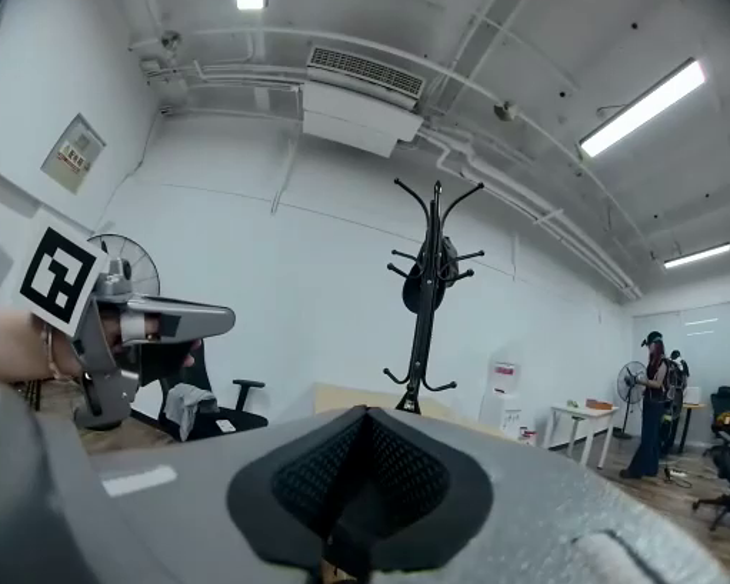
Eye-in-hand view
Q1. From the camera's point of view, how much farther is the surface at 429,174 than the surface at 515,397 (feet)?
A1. 1.7 feet

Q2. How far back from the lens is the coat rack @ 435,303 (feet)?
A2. 2.0 feet

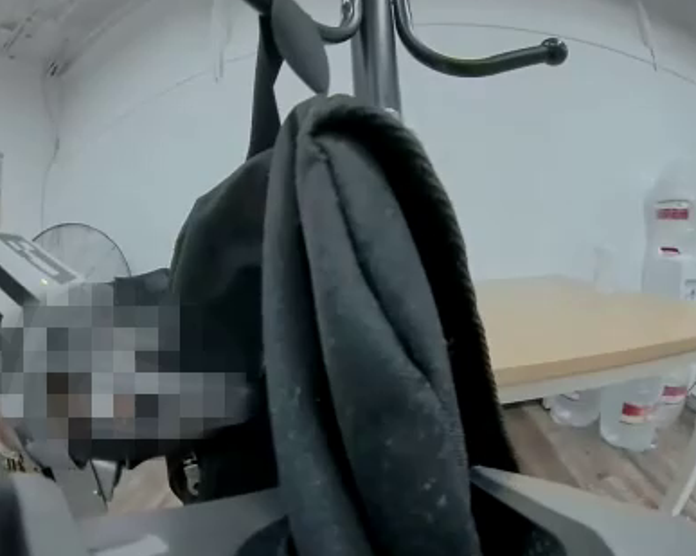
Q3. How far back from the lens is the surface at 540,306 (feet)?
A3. 1.8 feet

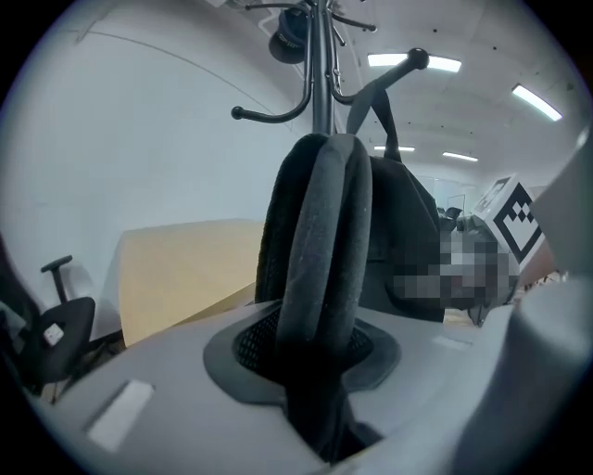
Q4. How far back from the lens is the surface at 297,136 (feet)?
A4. 6.6 feet

